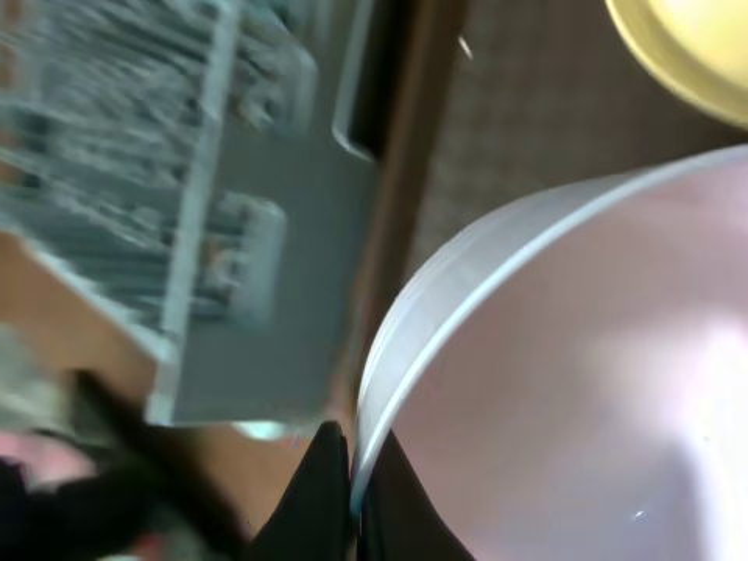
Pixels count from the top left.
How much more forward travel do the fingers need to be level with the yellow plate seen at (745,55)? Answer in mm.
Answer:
Roughly 106 mm.
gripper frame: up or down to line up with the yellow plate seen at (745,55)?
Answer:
Up.
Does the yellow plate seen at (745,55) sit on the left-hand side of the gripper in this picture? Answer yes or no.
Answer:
No.
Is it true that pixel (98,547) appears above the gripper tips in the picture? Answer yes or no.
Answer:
No.
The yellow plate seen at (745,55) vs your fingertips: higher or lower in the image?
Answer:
Higher.
